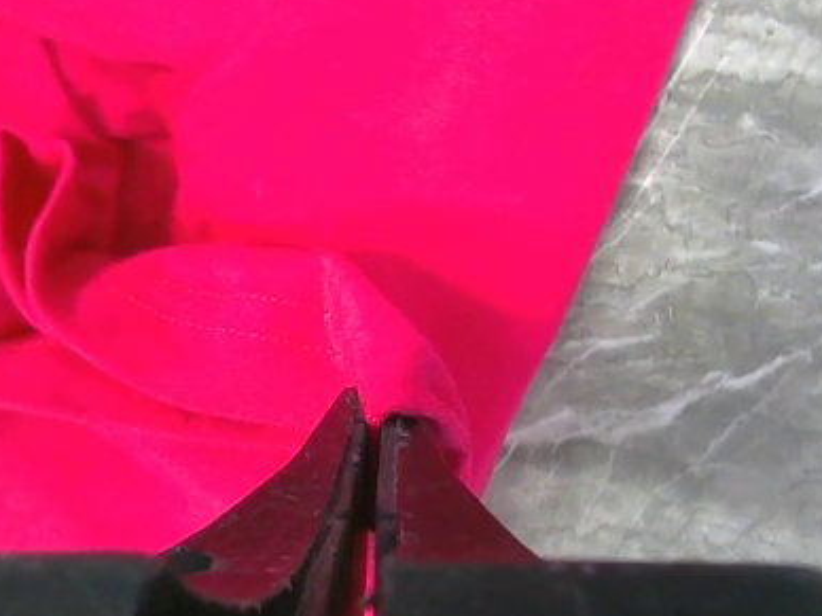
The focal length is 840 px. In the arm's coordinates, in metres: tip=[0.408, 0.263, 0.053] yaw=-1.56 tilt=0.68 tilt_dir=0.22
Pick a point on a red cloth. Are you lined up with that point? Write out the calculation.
Red cloth: pixel (149, 123)
Where the gripper would land if lowered vertically: (411, 357)
Gap right in the image ≈ -0.055 m
Gap up in the image ≈ 0.051 m
Image right, in the arm's axes = (cos(yaw), sin(yaw)) = (cos(-1.56), sin(-1.56)) = (0.011, -1.000)
Image up, in the arm's axes = (-sin(yaw), cos(yaw)) = (1.000, 0.011)
Move = gap right × image right + gap up × image up = -0.055 × (0.011, -1.000) + 0.051 × (1.000, 0.011) = (0.050, 0.056) m
Target = tip + move = (0.408, 0.263) + (0.050, 0.056) = (0.458, 0.319) m
Length of the move = √(0.050² + 0.056²) = 0.075 m
Lined up (within 0.02 m)? 0.075 ≥ 0.02, so no
